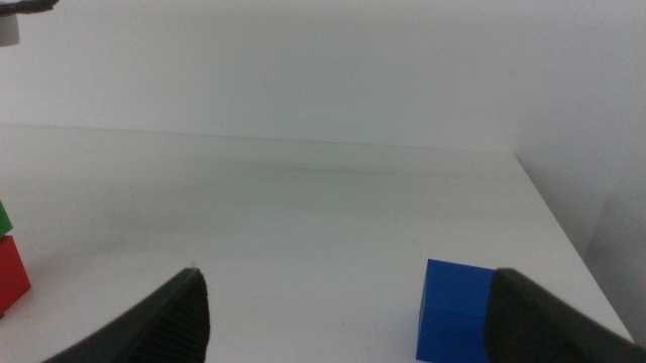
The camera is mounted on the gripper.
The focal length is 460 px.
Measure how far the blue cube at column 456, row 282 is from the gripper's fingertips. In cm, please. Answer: 20.2
